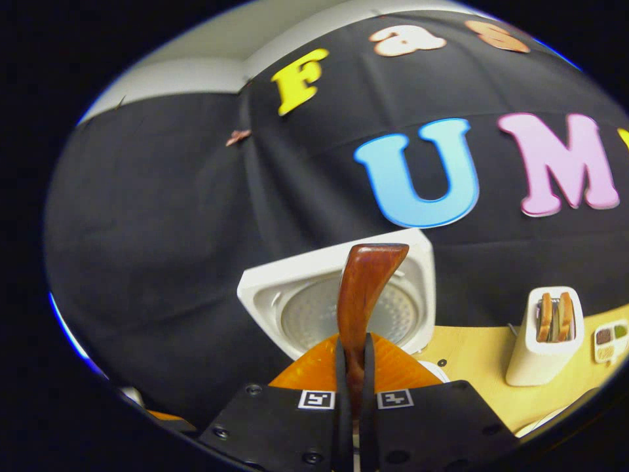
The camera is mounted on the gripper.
Is the surface at (320, 138) in excess of 1 m from the lens? (Y/N) N
What's the distance to the handle near (362, 295) from the camera position? 0.095 m
the depth at the surface at (362, 253)? 0.092 m
What distance is the surface at (232, 173) from the camera at? 0.776 m
At what distance from the camera does the surface at (450, 151) appear? 0.418 m
does the surface at (247, 236) exceed 2 m in distance from the camera
(Y/N) N
Based on this photo, what's the distance between the surface at (320, 138) and the handle near (362, 295)? 0.648 m
What's the depth of the surface at (202, 285) in this frame? 0.720 m
